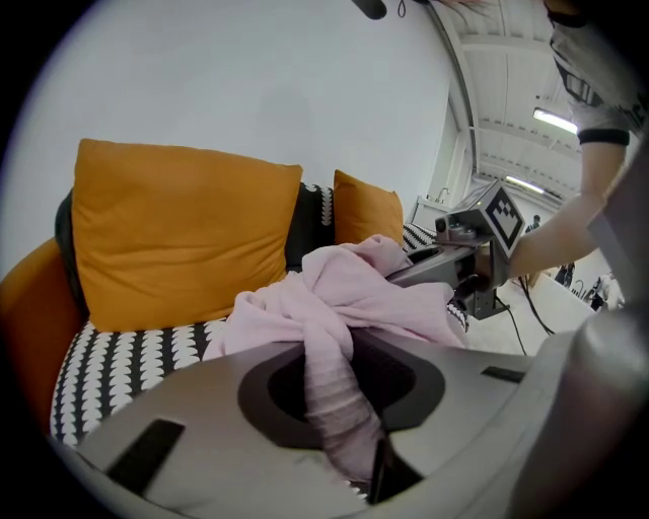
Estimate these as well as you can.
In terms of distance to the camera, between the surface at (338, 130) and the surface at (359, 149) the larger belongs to the surface at (359, 149).
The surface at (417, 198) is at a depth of 1.095 metres.
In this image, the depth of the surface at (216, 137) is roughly 0.305 metres.
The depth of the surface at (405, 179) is 0.899 metres.
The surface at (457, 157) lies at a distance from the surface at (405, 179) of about 1.860 metres.
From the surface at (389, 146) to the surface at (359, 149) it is 0.255 metres.
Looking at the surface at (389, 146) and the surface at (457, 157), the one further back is the surface at (457, 157).
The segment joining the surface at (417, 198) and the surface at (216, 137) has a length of 1.315 metres.
